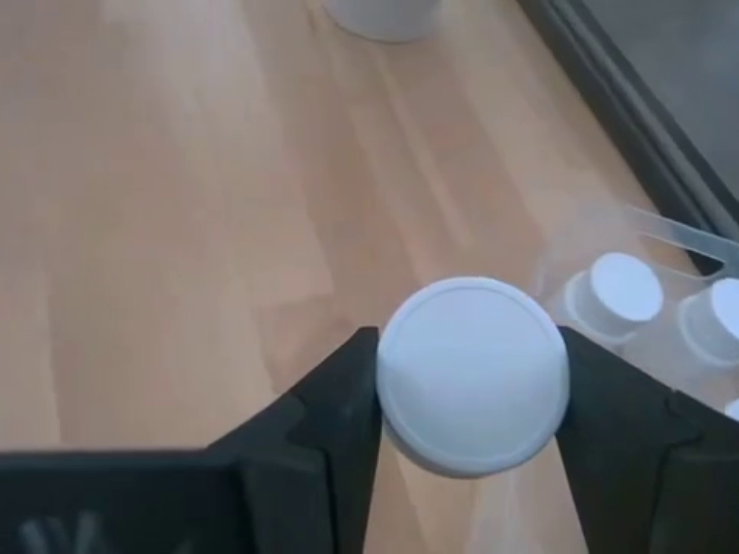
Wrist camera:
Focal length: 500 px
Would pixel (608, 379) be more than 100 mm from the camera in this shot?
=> No.
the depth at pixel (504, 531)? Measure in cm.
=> 23.4 cm.
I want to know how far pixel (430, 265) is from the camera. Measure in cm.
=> 29.6 cm.
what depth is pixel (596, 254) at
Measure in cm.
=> 31.8 cm.
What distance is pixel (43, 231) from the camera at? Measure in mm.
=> 271 mm.
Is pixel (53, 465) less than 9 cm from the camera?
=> Yes.
